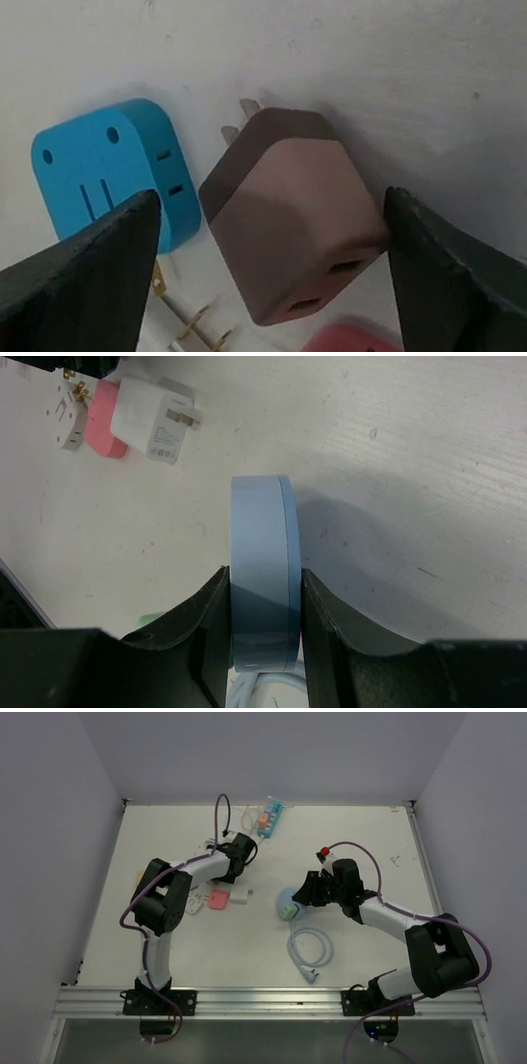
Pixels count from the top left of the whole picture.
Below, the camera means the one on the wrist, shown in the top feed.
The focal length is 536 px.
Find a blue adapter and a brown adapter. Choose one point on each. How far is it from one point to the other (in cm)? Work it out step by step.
Blue adapter: pixel (110, 173), depth ≈ 18.6 cm
Brown adapter: pixel (292, 228), depth ≈ 12.8 cm
Offset across the image ≈ 6.5 cm
Depth offset = 18.6 - 12.8 = 5.8 cm
Distance = √(offset across the image² + depth offset²) = √(6.5² + 5.8²) = 8.7 cm
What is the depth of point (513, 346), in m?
0.063
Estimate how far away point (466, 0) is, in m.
0.131
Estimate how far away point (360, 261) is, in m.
0.134
